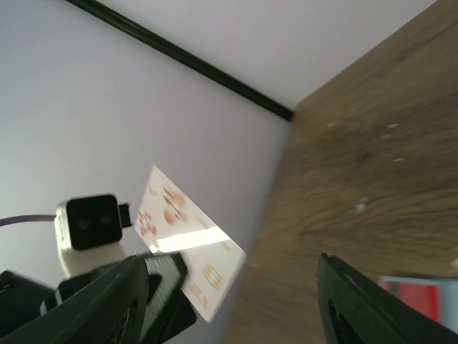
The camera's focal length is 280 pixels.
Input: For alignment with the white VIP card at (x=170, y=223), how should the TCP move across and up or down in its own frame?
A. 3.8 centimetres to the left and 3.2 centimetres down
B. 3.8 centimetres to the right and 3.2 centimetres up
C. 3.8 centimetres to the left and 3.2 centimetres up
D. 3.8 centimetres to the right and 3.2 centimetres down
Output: A. 3.8 centimetres to the left and 3.2 centimetres down
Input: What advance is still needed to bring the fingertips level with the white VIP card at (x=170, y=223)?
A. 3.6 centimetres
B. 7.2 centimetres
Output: B. 7.2 centimetres
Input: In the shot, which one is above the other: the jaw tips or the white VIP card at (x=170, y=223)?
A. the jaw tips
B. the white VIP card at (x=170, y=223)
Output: B. the white VIP card at (x=170, y=223)
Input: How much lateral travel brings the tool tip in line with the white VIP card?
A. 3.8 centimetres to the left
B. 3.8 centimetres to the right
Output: A. 3.8 centimetres to the left
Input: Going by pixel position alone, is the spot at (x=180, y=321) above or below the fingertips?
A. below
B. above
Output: A. below
